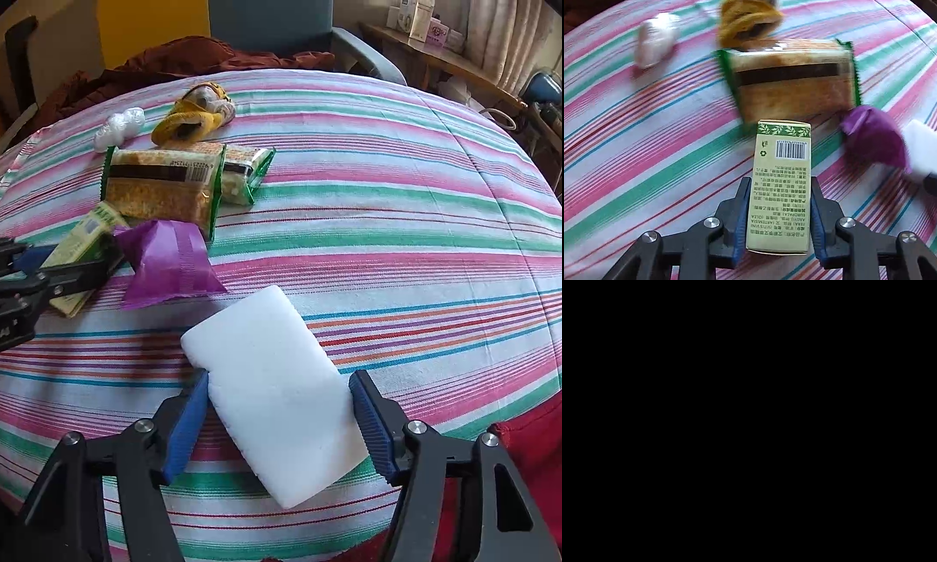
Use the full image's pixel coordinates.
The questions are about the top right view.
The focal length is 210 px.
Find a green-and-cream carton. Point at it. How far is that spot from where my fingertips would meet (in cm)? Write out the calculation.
Where the fingertips would meet: pixel (778, 182), depth: about 13.1 cm
Green-and-cream carton: pixel (781, 189), depth: about 9.6 cm
Forward = object depth - fingertip depth = 9.6 - 13.1 = -3.5 cm
Right of the fingertips: about 0.2 cm
Down from the fingertips: about -0.6 cm
Total distance = sqrt(forward^2 + right^2 + down^2) = sqrt((-3.5)^2 + 0.2^2 + (-0.6)^2) = 3.6 cm
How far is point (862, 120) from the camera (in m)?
0.130
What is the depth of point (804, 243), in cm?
8.6
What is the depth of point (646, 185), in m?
0.117
